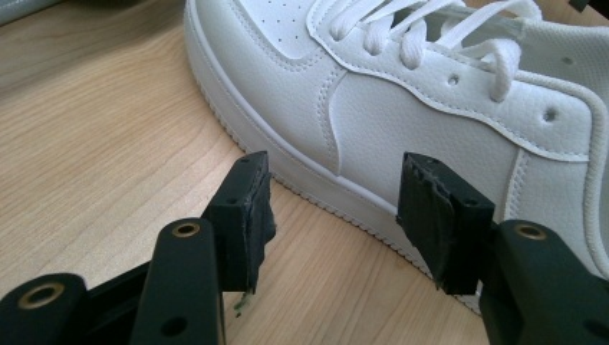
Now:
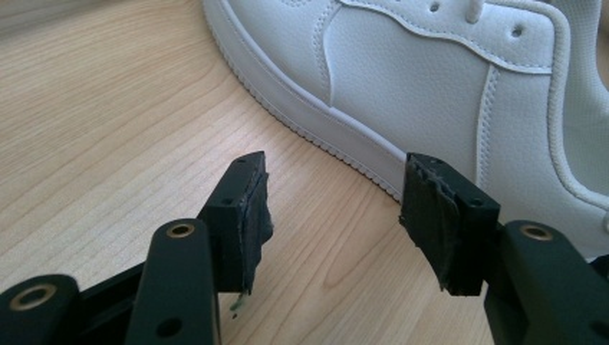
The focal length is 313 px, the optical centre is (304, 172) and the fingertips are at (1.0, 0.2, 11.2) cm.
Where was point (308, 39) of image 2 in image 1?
[311, 108]
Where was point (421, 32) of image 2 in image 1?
[439, 107]
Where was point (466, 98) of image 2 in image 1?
[491, 179]
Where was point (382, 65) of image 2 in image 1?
[395, 137]
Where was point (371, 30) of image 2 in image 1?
[381, 100]
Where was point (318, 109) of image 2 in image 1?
[324, 178]
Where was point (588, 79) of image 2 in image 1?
out of view
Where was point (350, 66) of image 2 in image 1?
[359, 136]
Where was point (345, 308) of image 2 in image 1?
out of view
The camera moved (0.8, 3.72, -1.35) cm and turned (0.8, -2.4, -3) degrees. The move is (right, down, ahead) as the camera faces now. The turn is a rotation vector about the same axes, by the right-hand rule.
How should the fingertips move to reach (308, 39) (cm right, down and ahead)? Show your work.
Match in image 1: (311, 108)
Lens distortion: small
Corrected for the turn = (311, 108) rotated by (-0.8, 2.4, 3) degrees = (327, 113)
Disparity in y = 113 − 39 = 74 px
Pixels from centre = 113 − 172 = -59 px
Depth = (focal length × move down − pixels from centre × move ahead) / disparity = (313 × 3.72 − (-59) × (-1.35)) / 74 = (1164.36 − 79.65) / 74 = 1084.71 / 74 = 14.7 cm
Right of the camera = (x − centre x) × depth / focal length = (308 − 304) × 14.7 / 313 = 0.2 cm
Down from the camera = (y − centre y) × depth / focal length = (39 − 172) × 14.7 / 313 = -6.2 cm
Offset = (right, down, depth) − fingertips = (0.2, -6.2, 14.7) − (1.0, 0.2, 11.2) = (-0.8, -6.4, 3.5) cm
Between the fingers? no
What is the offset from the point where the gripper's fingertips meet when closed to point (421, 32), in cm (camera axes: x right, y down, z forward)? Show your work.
Match in image 1: (439, 107)
Lens distortion: small
Corrected for the turn = (439, 107) rotated by (-0.8, 2.4, 3) degrees = (458, 118)
Disparity in y = 118 − 32 = 86 px
Pixels from centre = 118 − 172 = -54 px
Depth = (focal length × move down − pixels from centre × move ahead) / disparity = (313 × 3.72 − (-54) × (-1.35)) / 86 = (1164.36 − 72.9) / 86 = 1091.46 / 86 = 12.7 cm
Right of the camera = (x − centre x) × depth / focal length = (421 − 304) × 12.7 / 313 = 4.7 cm
Down from the camera = (y − centre y) × depth / focal length = (32 − 172) × 12.7 / 313 = -5.7 cm
Offset = (right, down, depth) − fingertips = (4.7, -5.7, 12.7) − (1.0, 0.2, 11.2) = (3.7, -5.9, 1.5) cm
Between the fingers? no
